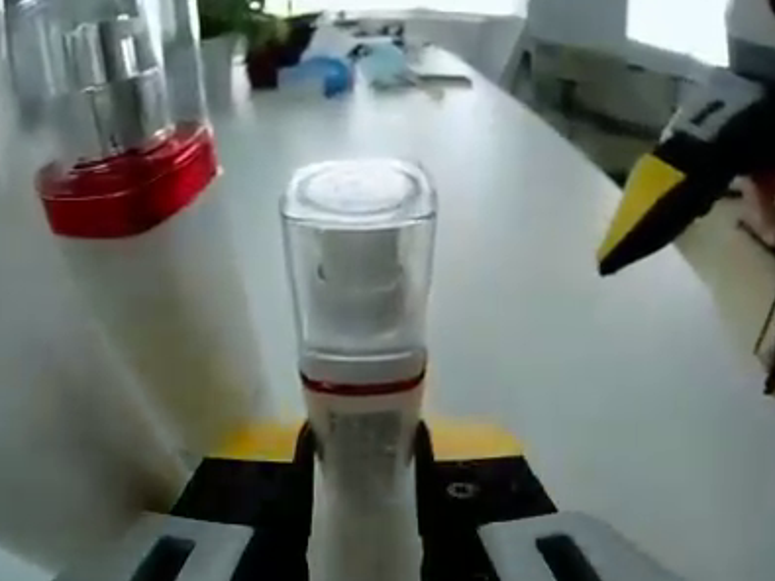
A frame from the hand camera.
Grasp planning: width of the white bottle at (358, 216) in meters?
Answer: 0.026
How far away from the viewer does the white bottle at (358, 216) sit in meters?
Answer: 0.075
